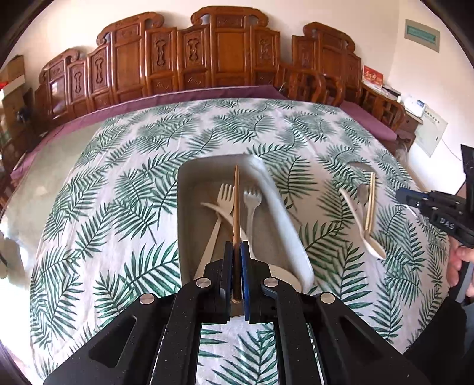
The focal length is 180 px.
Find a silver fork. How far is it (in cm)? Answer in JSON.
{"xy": [252, 198], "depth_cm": 25.7}
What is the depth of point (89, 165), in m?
0.331
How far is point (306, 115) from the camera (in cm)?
52.7
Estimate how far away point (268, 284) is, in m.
0.077
